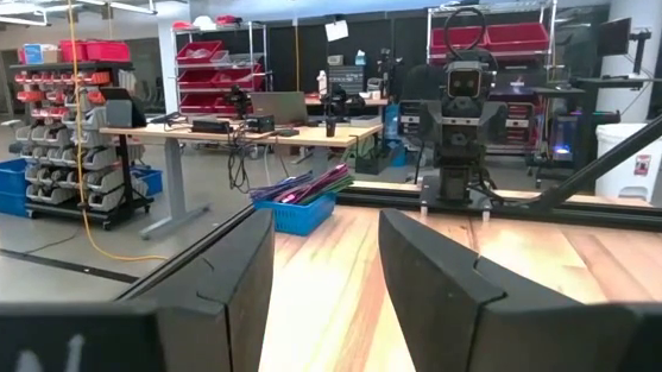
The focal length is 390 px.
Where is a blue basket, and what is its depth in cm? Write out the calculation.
Pixel: (297, 219)
Edges: (295, 204), (299, 235)
Span in the image = √((299 - 295)² + (235 - 204)²) = 31 px
True span ≈ 5.5 cm
Distance = focal length × true span / span in the image = 390 × 5.5 / 31 = 69.2 cm
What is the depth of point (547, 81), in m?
3.535
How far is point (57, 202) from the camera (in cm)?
306.8
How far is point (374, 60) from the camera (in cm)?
476.8
